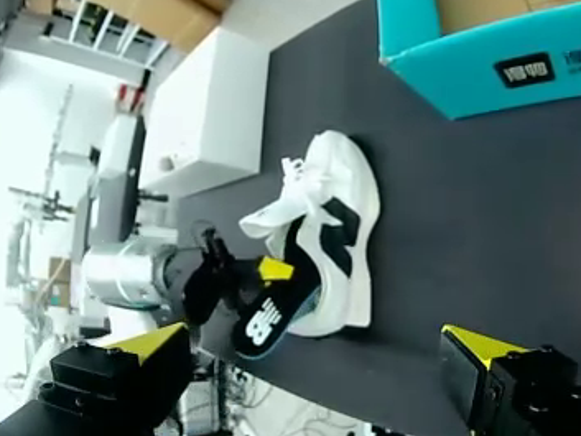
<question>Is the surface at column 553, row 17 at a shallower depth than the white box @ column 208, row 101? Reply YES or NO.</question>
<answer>YES.</answer>
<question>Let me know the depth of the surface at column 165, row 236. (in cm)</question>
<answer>Depth: 183.1 centimetres.</answer>
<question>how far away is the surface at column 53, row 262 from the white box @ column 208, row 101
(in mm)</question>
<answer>4201 millimetres</answer>
